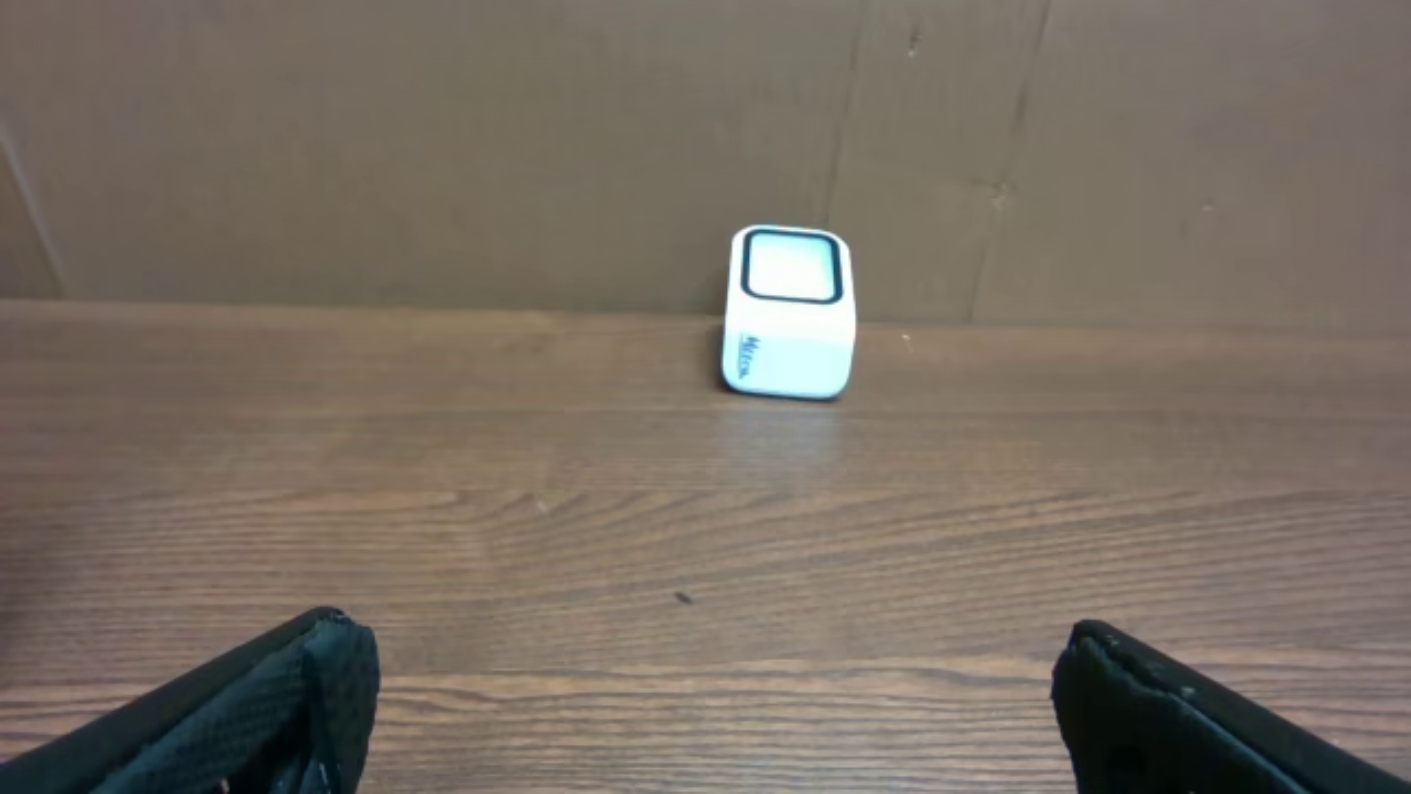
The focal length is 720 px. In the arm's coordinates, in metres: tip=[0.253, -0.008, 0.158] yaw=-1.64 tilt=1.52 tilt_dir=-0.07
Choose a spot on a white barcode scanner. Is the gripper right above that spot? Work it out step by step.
White barcode scanner: at (790, 309)
Spot straight below the gripper: below the picture
Offset right in the picture ≈ 0.065 m
Offset up in the picture ≈ 0.395 m
Picture right, in the arm's axes = (cos(yaw), sin(yaw)) = (cos(-1.64), sin(-1.64)) = (-0.069, -0.998)
Picture up, in the arm's axes = (-sin(yaw), cos(yaw)) = (0.998, -0.069)
Move = offset right × picture right + offset up × picture up = 0.065 × (-0.069, -0.998) + 0.395 × (0.998, -0.069) = (0.390, -0.092) m
New position = tip + move = (0.253, -0.008) + (0.390, -0.092) = (0.643, -0.100) m
Length of the move = √(0.390² + (-0.092)²) = 0.401 m
Lined up (within 0.02 m)? 0.401 ≥ 0.02, so no
